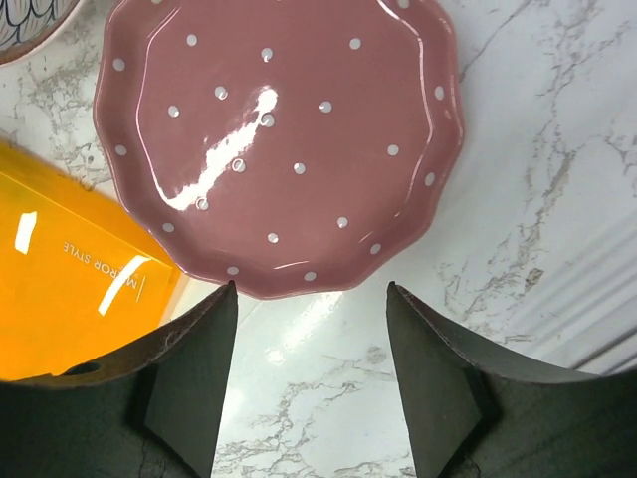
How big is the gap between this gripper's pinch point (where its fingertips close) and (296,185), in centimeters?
9.1

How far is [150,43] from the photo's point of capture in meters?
0.214

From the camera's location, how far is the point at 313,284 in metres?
0.225

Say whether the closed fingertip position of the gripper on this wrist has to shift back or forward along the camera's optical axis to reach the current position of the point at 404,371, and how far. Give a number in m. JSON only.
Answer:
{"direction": "back", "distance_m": 0.028}

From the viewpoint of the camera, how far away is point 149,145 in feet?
0.754

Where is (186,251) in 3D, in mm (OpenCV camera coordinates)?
(-79, 7, 235)

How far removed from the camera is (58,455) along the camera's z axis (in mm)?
52

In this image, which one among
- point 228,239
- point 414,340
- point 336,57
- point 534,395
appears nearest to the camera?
point 534,395

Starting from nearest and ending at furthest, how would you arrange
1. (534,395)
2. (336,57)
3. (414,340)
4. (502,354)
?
1. (534,395)
2. (502,354)
3. (414,340)
4. (336,57)

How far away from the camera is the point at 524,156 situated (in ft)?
0.694

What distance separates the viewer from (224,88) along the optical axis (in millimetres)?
215

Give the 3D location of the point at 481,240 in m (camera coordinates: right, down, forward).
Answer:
(0.096, 0.000, 0.226)

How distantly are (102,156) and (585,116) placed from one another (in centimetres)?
28.2

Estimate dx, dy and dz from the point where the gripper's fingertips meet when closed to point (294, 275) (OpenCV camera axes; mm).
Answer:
(-11, 0, 83)

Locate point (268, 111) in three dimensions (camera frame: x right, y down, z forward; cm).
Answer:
(-2.7, -7.1, 21.5)

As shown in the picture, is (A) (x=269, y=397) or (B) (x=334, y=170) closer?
(B) (x=334, y=170)

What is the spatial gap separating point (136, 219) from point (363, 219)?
0.133 meters

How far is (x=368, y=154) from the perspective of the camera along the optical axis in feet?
0.699

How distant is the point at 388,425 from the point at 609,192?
0.198m

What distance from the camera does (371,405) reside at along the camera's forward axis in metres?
0.265

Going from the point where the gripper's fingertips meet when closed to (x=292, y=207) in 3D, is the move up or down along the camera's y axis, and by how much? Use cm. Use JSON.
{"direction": "up", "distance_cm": 4.0}

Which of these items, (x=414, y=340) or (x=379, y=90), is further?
(x=379, y=90)

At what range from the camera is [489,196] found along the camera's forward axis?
219mm

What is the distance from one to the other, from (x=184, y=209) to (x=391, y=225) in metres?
0.124

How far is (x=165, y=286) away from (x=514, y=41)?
240 millimetres

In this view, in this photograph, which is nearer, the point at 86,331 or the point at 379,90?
the point at 379,90

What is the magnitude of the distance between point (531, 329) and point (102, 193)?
285 mm
